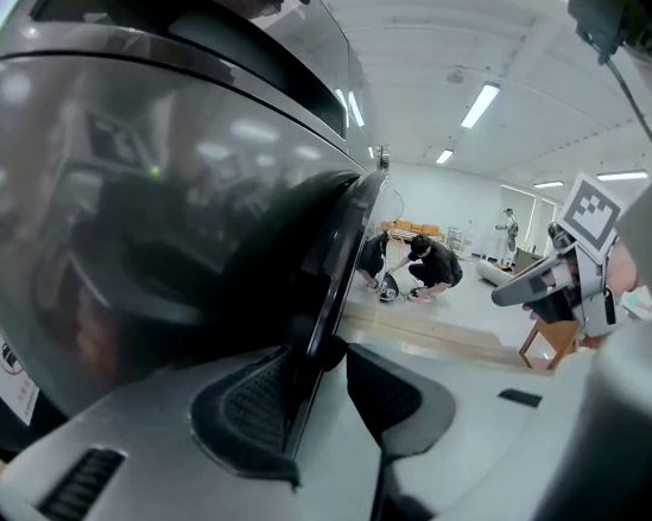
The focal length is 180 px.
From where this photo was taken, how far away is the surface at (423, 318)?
1.40 m
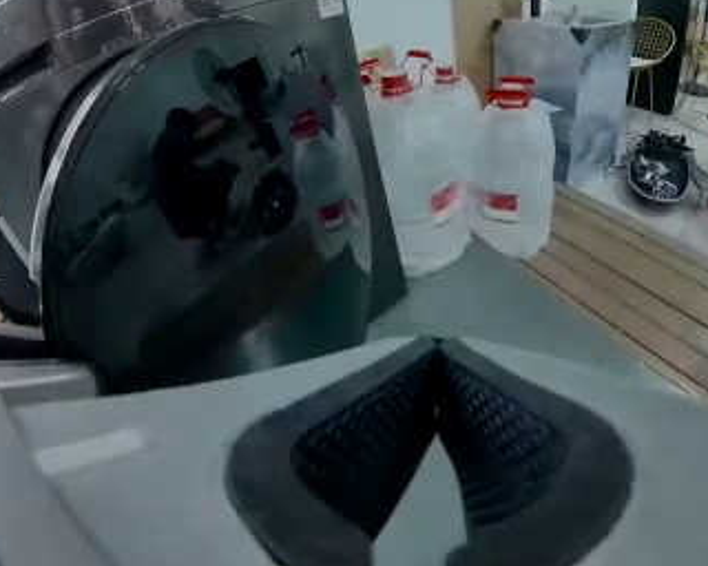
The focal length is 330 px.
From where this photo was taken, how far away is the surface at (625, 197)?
1.19 m
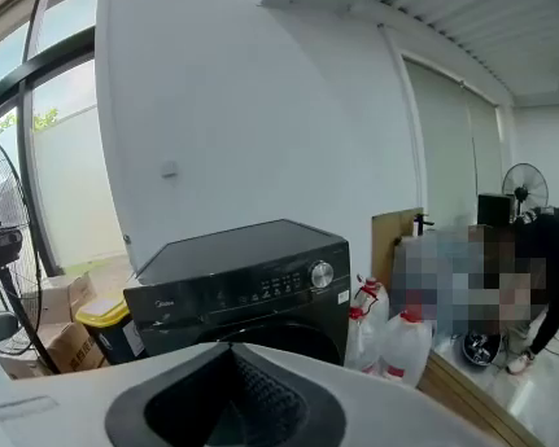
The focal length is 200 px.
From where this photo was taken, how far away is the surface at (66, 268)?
1.00 m
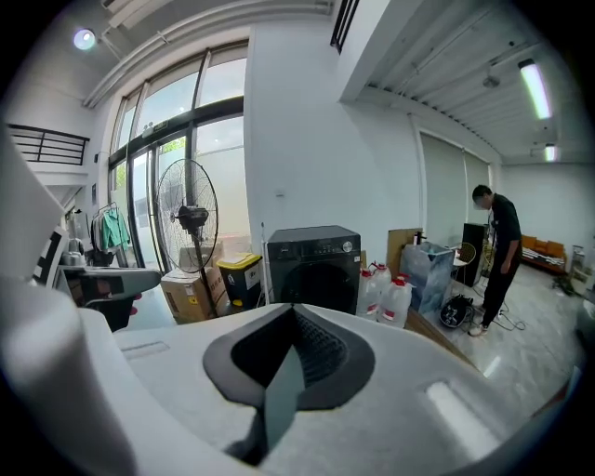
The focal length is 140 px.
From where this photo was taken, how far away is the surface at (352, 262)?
0.86 m
